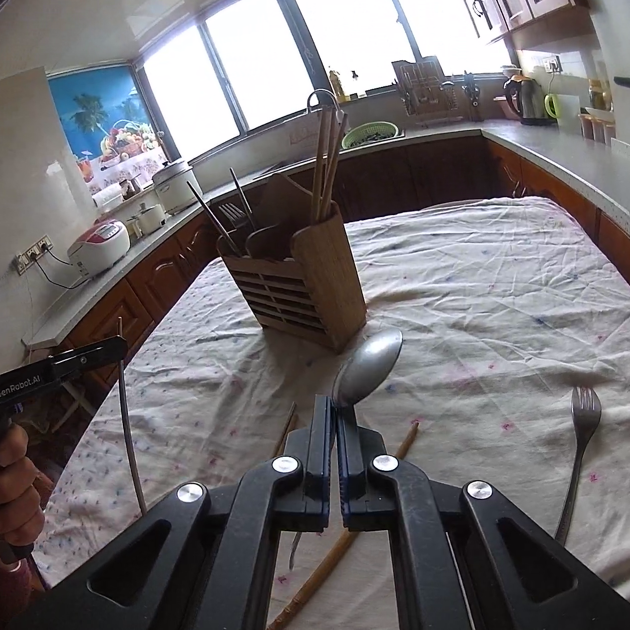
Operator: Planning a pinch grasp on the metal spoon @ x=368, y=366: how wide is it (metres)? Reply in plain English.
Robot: The metal spoon @ x=368, y=366 is approximately 0.014 metres in width.
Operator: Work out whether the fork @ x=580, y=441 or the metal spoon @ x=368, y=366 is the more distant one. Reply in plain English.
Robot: Ranking the fork @ x=580, y=441 and the metal spoon @ x=368, y=366 by depth, the farther comes out as the fork.
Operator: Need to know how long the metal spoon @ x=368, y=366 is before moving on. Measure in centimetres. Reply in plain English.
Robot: In the real world, the longest dimension of the metal spoon @ x=368, y=366 is about 3.4 centimetres.
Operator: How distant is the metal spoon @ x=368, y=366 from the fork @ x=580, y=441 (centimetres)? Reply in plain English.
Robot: Measured point to point, the fork @ x=580, y=441 and the metal spoon @ x=368, y=366 are 19.2 centimetres apart.
